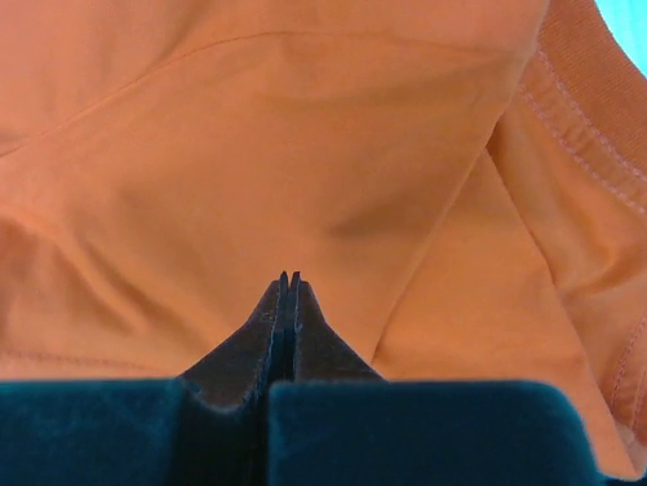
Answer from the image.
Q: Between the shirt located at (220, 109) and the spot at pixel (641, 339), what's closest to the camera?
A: The shirt located at (220, 109)
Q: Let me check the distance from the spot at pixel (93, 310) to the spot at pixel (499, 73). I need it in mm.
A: 161 mm
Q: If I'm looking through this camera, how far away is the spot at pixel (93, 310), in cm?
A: 19.0 cm
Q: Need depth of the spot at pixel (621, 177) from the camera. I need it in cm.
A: 14.6 cm
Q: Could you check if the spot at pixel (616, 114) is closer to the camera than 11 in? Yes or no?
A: Yes
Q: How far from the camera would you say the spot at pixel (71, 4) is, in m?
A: 0.138 m
